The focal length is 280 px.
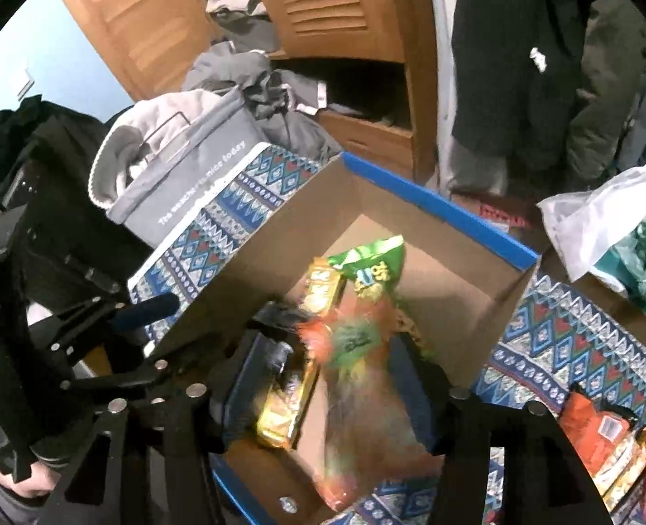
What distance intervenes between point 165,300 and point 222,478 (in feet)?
0.493

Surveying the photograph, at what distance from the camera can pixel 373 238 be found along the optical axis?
0.353 m

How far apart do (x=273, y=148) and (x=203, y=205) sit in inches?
6.63

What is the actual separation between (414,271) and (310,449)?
23.4 centimetres

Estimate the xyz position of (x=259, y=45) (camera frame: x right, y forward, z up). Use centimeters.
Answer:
(-21.9, 72.1, 73.5)

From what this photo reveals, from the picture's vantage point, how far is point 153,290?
1.418ft

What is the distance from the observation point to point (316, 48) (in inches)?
22.23

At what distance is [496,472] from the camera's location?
6.81 inches

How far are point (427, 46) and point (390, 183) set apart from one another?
47.5 centimetres

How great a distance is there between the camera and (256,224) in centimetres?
44.3

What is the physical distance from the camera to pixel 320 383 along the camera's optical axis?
0.285m

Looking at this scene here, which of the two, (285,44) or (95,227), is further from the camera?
(285,44)

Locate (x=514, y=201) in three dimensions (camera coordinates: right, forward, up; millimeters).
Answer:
(501, 595, 161)

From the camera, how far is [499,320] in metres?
0.193

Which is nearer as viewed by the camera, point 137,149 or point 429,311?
point 429,311

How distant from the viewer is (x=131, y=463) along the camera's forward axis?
47 millimetres

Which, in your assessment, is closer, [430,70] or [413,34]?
[413,34]
